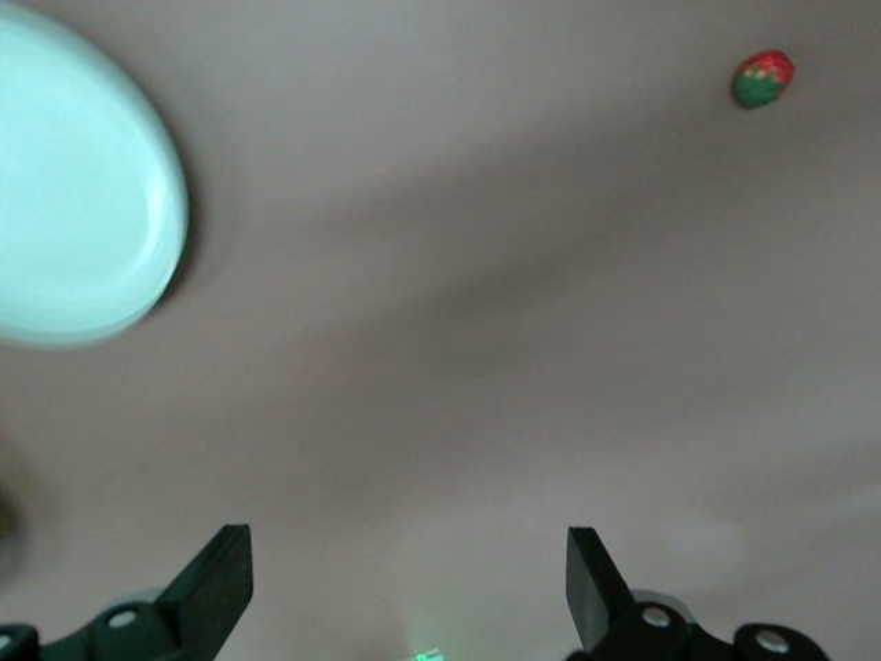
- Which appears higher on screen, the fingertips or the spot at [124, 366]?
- In the shot, the spot at [124, 366] appears higher than the fingertips.
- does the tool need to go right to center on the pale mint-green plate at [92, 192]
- nope
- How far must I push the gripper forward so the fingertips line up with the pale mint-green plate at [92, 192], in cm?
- Still 19.4 cm.
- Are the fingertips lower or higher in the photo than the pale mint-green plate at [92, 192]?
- The fingertips are lower in the photo.
